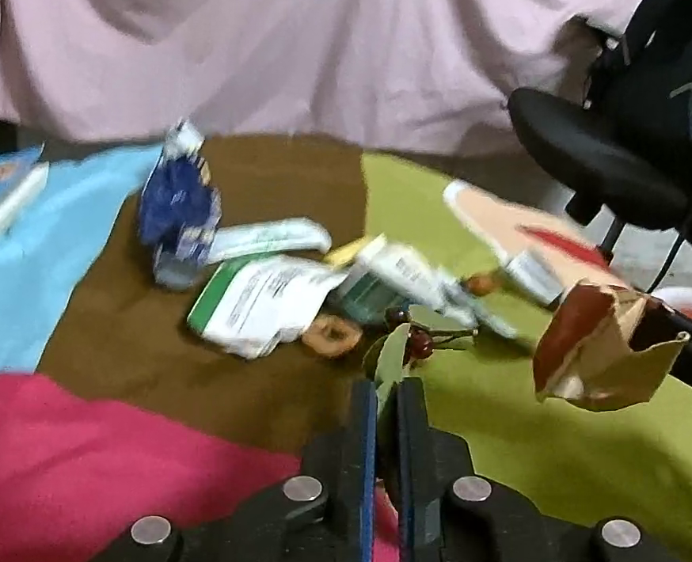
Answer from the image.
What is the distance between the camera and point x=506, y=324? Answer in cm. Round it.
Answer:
24
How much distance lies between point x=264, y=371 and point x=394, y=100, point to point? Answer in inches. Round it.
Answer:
37
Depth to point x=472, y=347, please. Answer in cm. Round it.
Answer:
23
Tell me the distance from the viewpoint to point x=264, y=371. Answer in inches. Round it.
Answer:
8
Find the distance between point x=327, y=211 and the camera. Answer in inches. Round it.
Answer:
12
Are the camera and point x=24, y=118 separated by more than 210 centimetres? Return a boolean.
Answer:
False
